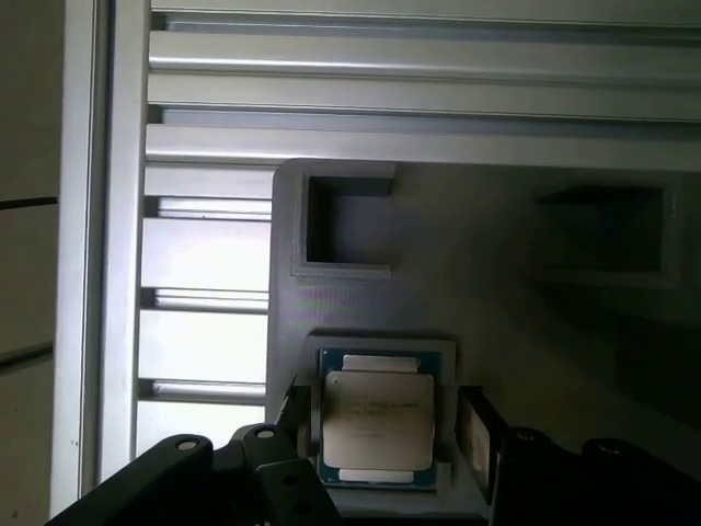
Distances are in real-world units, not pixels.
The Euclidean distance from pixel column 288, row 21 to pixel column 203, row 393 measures 6.5 inches.
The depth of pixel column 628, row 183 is 5.5 inches.
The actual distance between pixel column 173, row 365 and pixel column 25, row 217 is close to 41.5 inches.
